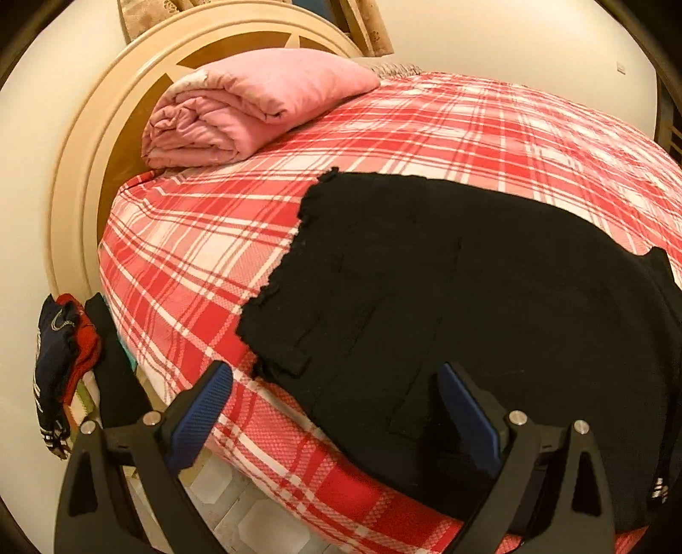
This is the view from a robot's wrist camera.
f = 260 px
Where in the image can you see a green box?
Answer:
I don't see any green box in this image.
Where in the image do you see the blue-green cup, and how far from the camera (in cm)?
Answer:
This photo doesn't show any blue-green cup.
